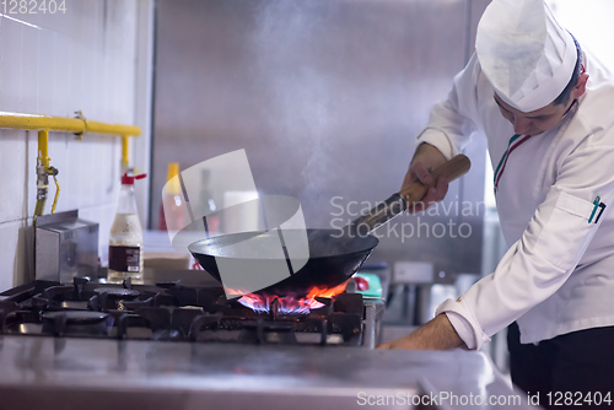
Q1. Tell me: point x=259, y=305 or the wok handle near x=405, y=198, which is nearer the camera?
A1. point x=259, y=305

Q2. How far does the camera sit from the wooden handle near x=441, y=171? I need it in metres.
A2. 1.64

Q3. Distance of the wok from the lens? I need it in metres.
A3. 1.59

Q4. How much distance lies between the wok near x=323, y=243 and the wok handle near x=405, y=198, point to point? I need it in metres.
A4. 0.18

